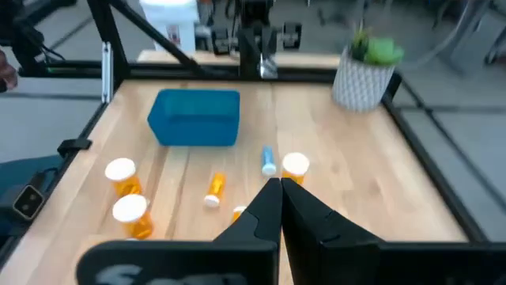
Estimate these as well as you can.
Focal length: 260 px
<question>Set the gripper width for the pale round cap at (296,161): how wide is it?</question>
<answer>4.3 cm</answer>
